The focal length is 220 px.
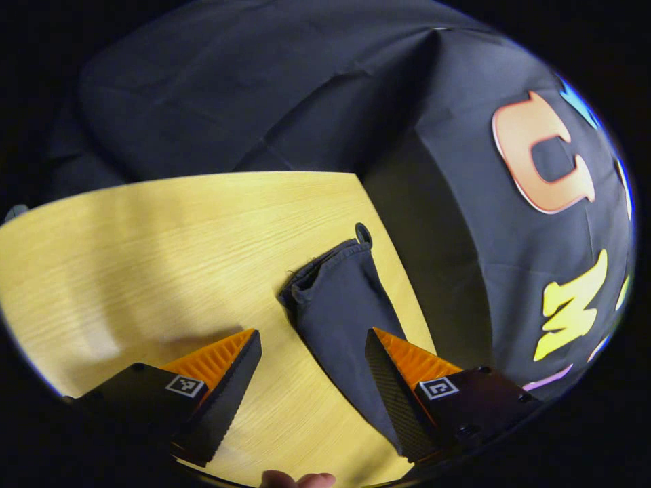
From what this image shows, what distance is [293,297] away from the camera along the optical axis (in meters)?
0.212

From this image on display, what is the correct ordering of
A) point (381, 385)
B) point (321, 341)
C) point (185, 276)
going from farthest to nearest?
1. point (321, 341)
2. point (185, 276)
3. point (381, 385)

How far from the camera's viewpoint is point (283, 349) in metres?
0.189

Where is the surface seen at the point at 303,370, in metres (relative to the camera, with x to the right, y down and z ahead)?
(-0.023, 0.152, 0.193)

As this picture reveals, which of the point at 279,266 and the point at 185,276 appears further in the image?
the point at 279,266

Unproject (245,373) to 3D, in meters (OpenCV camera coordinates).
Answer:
(-0.047, 0.086, 0.100)

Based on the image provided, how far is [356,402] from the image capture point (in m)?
0.215

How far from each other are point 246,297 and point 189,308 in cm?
5.6

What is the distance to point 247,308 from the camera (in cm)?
17.9

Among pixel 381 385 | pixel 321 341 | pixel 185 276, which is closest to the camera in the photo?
pixel 381 385

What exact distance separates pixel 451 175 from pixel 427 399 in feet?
1.194

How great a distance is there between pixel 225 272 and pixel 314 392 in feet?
0.586

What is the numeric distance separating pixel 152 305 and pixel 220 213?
0.388 ft

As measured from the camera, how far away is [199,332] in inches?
5.40

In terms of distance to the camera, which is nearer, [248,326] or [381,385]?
[381,385]

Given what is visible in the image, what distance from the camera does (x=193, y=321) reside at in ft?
0.451

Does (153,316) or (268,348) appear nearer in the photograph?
(153,316)

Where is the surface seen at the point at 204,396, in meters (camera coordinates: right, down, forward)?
(-0.049, 0.070, 0.056)

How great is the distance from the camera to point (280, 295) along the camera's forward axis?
20.9 centimetres

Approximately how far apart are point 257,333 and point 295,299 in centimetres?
8.2

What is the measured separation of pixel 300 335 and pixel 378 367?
0.398ft

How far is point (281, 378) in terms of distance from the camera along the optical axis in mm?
171

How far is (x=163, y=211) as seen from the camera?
14.7 cm
